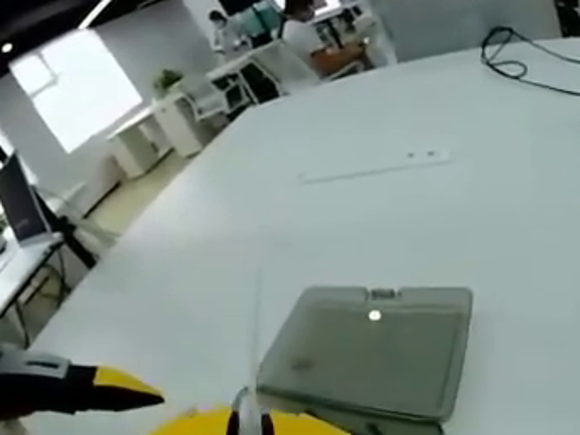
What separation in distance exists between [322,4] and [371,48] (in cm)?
81.0

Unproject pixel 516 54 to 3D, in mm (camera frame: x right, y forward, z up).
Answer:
(566, 688, 412)

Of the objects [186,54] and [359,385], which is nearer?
[359,385]

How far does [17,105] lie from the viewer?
369.2 cm

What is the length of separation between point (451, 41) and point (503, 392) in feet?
3.42

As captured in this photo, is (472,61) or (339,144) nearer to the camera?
(339,144)

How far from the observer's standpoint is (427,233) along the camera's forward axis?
379mm

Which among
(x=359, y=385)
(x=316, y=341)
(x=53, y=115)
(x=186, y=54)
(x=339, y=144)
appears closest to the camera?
(x=359, y=385)

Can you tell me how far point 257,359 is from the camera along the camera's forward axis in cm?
33.6

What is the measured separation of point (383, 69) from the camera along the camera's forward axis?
38.50 inches

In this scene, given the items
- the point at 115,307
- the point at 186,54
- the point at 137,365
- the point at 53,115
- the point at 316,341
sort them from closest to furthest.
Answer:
the point at 316,341
the point at 137,365
the point at 115,307
the point at 53,115
the point at 186,54

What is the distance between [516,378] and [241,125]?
1.06 m

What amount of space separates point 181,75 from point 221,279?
419.7 centimetres

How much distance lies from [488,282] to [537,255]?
0.06 m

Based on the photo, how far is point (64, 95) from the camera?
4223mm

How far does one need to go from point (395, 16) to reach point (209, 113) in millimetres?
2800

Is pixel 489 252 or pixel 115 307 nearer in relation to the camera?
pixel 489 252

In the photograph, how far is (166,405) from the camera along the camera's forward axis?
331mm

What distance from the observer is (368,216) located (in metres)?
0.45

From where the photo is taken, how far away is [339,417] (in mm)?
224

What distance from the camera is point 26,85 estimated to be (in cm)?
377.8

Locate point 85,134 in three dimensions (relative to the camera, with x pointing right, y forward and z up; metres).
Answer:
(-2.900, 4.462, 1.279)

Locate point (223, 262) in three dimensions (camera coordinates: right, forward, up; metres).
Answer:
(-0.098, 0.517, -0.065)
